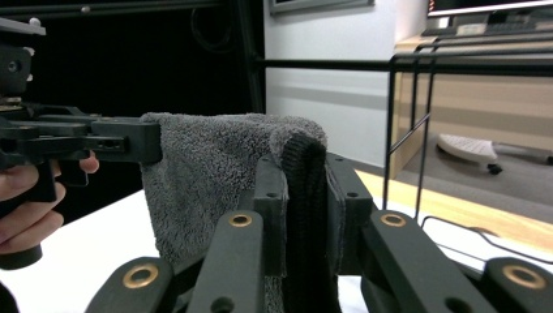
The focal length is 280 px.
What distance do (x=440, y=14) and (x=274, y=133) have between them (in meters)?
1.833

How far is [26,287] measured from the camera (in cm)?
38.7

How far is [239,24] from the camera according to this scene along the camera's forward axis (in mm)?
1488

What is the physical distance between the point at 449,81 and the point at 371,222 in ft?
4.781

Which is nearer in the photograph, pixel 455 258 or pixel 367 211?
pixel 367 211

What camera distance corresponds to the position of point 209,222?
15.3 centimetres

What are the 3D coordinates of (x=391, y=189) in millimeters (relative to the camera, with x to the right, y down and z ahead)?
(216, 63, 528)

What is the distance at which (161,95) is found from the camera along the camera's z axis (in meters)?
1.433

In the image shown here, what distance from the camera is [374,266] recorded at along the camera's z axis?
0.069 meters

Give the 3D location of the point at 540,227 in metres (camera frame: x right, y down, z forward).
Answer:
(0.383, 0.103, 0.408)

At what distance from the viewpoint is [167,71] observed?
1.425 m

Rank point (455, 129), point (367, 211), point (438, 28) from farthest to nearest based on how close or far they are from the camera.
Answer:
point (438, 28)
point (455, 129)
point (367, 211)

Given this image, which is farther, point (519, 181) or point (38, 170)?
point (519, 181)

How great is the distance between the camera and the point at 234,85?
1732 millimetres

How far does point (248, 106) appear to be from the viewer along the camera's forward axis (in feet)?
5.550

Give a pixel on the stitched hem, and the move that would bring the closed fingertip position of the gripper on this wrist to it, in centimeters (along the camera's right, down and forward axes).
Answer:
(303, 170), offset (0.0, -0.2, -2.2)

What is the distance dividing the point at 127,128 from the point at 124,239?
367mm

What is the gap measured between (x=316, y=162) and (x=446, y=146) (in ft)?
6.464
